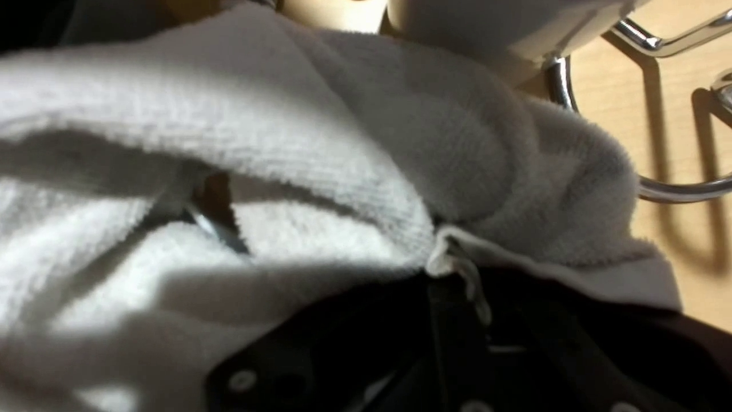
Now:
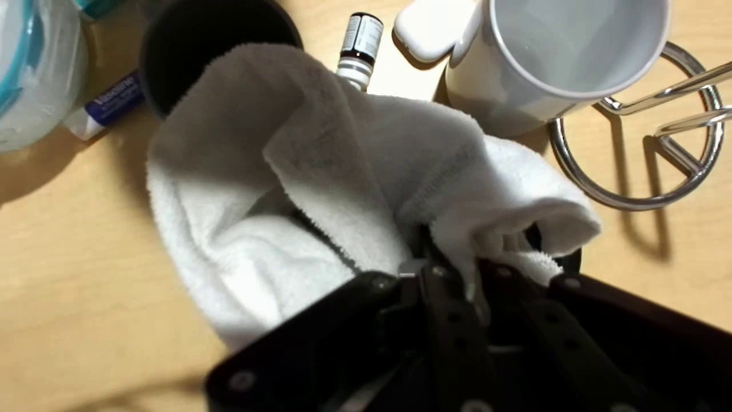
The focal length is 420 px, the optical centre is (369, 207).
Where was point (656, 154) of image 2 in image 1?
[712, 117]
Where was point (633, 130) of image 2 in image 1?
[678, 81]
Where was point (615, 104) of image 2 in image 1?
[651, 40]
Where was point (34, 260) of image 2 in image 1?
out of view
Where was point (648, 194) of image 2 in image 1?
[699, 179]
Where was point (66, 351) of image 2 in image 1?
out of view
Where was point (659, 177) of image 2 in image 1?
[715, 151]
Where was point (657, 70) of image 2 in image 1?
out of view
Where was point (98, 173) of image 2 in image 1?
out of view
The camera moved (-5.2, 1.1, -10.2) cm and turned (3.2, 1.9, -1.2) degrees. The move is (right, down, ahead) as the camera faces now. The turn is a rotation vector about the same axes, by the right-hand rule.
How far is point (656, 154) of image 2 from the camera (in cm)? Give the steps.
Same point in image 1: (712, 117)
Lens distortion: small
Corrected for the turn = (712, 117) rotated by (-3.2, -1.9, 1.2) degrees = (688, 150)
Disparity in x = 688 - 656 = 32 px
Pixels from centre = 688 - 369 = 319 px
Depth = (focal length × move right - pixels from centre × move ahead) / disparity = (420 × (-5.2) - 319 × (-10.2)) / 32 = (-2184 - (-3253.8)) / 32 = 1069.8 / 32 = 33.4 cm
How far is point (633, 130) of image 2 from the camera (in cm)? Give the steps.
Same point in image 1: (678, 81)
Lens distortion: small
Corrected for the turn = (678, 81) rotated by (-3.2, -1.9, 1.2) degrees = (655, 115)
Disparity in x = 655 - 633 = 22 px
Pixels from centre = 655 - 369 = 286 px
Depth = (focal length × move right - pixels from centre × move ahead) / disparity = (420 × (-5.2) - 286 × (-10.2)) / 22 = (-2184 - (-2917.2)) / 22 = 733.2 / 22 = 33.3 cm
